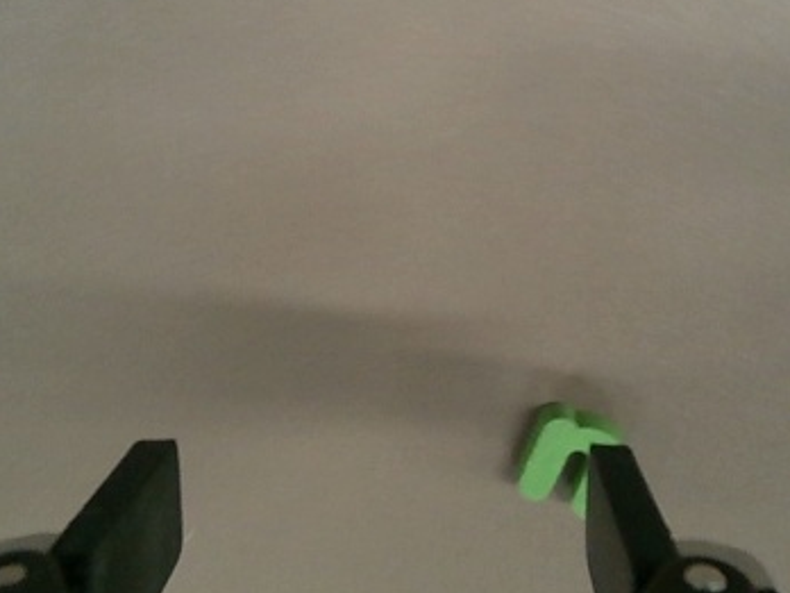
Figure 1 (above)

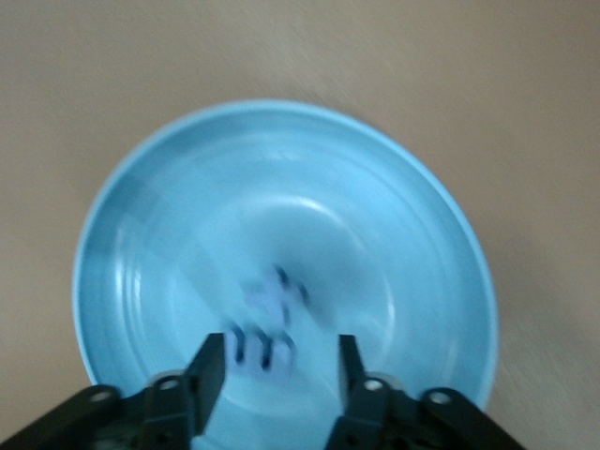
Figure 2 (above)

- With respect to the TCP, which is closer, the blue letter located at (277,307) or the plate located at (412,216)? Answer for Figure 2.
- The blue letter.
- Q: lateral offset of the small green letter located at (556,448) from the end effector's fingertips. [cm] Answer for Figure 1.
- 4.0 cm right.
